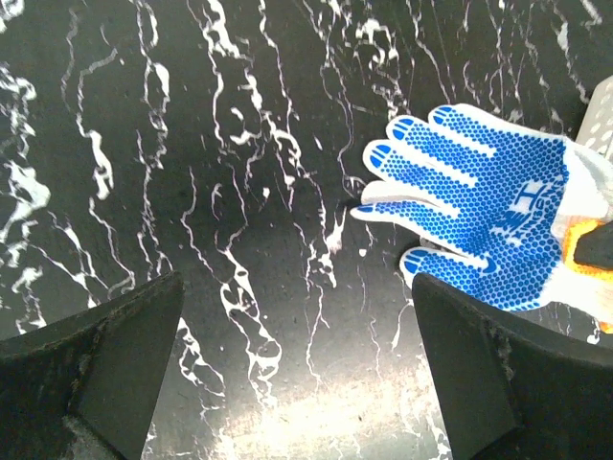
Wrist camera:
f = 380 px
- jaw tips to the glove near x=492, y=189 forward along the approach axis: 120 millimeters
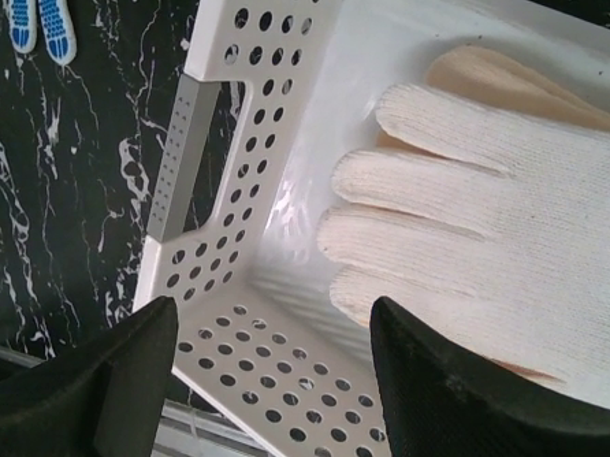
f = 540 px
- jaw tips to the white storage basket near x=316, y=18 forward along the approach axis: 157 millimeters
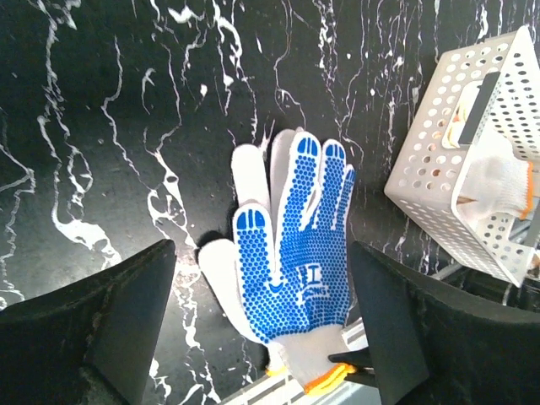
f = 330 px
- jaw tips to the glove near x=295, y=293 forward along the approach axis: 41 millimeters
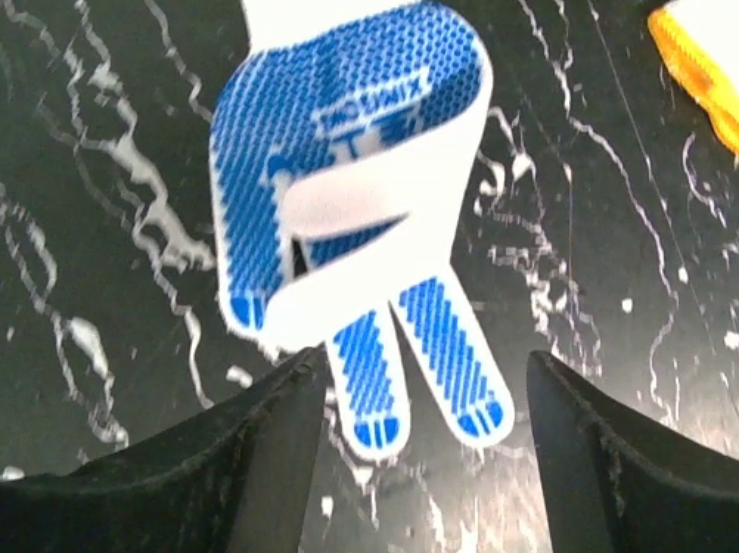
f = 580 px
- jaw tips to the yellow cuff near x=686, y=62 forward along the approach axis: 131 millimeters
